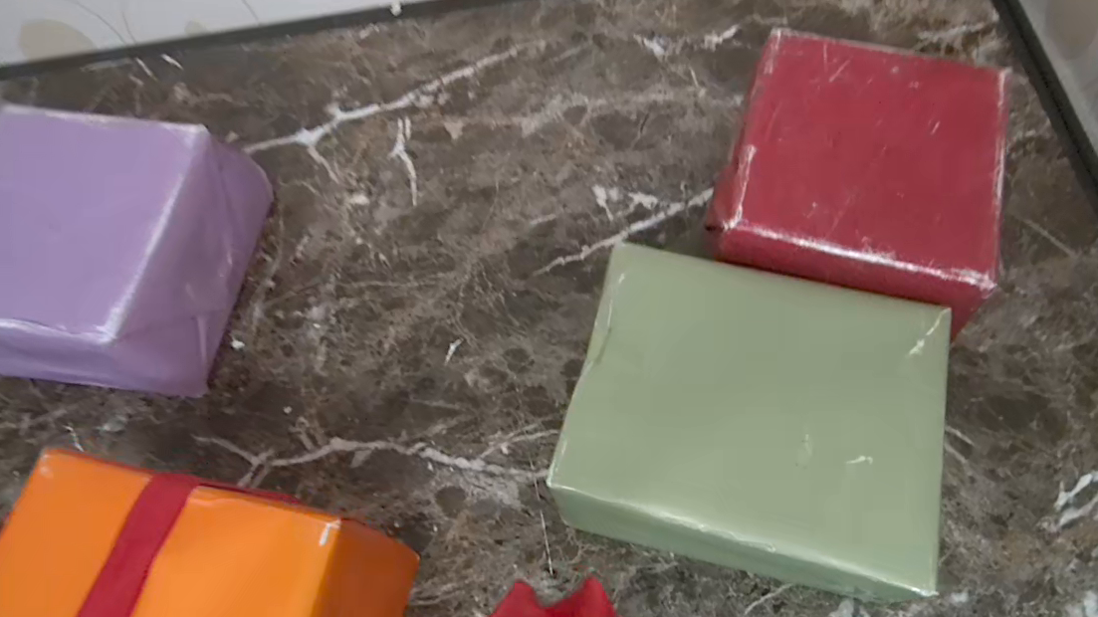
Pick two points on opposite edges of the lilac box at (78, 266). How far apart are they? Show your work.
Real size ≈ 14.7 cm
Opposite edges: (40, 377), (130, 120)
Size in pixels = √((130 - 40)² + (377 - 120)²) = 272 px
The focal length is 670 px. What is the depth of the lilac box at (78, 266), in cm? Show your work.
Distance = focal length × real size / size in pixels = 670 × 14.7 / 272 = 36.2 cm
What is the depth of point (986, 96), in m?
0.354
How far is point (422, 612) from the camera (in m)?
0.350
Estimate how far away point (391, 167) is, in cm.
46.1
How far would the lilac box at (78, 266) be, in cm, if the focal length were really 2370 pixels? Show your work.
Distance = focal length × real size / size in pixels = 2370 × 14.7 / 272 = 128.1 cm
